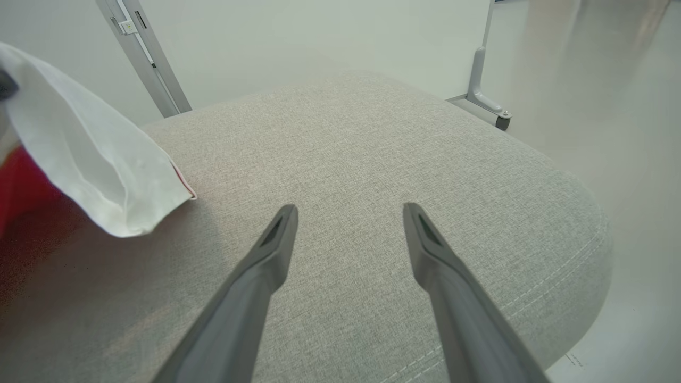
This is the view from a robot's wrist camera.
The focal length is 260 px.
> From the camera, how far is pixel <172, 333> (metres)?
0.164 m
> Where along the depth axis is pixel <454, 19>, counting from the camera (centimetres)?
83.0 cm
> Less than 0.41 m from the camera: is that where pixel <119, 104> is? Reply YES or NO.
NO
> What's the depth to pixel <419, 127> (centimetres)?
31.0 cm
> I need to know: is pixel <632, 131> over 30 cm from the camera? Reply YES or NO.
YES
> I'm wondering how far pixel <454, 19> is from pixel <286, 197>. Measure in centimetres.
91.4 cm
